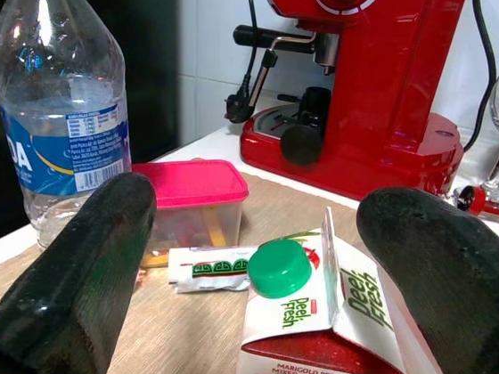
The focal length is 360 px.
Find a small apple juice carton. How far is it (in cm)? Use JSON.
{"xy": [325, 344], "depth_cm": 14.1}
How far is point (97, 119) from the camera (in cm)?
18.0
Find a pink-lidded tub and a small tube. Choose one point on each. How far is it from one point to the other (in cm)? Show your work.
Pink-lidded tub: at (186, 205), depth: about 25.9 cm
Small tube: at (213, 267), depth: about 24.9 cm
Gap in the image plane: about 4.7 cm
Depth gap = 25.9 - 24.9 = 1.0 cm
Straight-line distance = sqrt(gap in the image plane^2 + depth gap^2) = sqrt(4.7^2 + 1.0^2) = 4.8 cm
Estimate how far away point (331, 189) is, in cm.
41.8
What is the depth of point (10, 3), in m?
0.167
